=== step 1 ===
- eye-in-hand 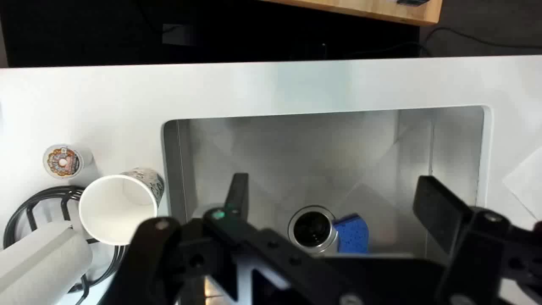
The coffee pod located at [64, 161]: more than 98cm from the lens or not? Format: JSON {"answer": false}
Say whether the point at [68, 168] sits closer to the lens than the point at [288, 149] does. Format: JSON {"answer": true}
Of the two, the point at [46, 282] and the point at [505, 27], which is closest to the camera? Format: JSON {"answer": "point at [46, 282]"}
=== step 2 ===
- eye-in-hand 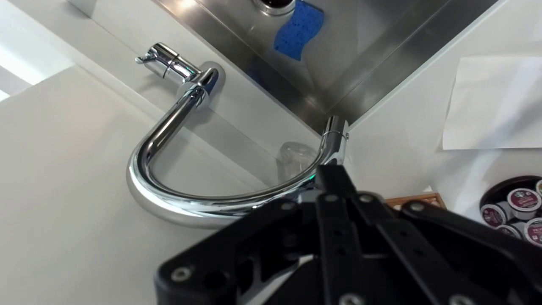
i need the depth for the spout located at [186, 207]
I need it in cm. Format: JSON {"answer_cm": 25.6}
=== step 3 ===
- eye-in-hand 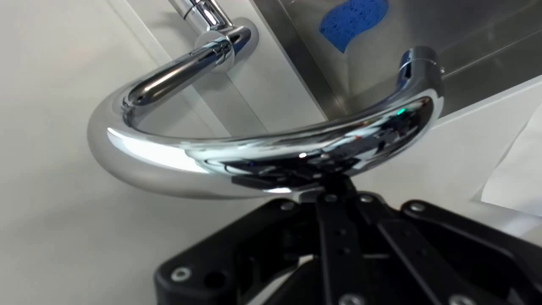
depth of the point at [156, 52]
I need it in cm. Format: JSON {"answer_cm": 40.7}
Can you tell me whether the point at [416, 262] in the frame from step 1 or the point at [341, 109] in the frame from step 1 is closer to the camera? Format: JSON {"answer": "point at [416, 262] in the frame from step 1"}
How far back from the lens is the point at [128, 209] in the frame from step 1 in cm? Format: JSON {"answer_cm": 42.9}
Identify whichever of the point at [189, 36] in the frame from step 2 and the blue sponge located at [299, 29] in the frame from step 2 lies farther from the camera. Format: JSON {"answer": "blue sponge located at [299, 29] in the frame from step 2"}
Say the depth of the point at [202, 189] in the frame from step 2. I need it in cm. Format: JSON {"answer_cm": 50.2}
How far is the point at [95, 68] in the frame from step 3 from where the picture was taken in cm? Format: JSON {"answer_cm": 33.2}
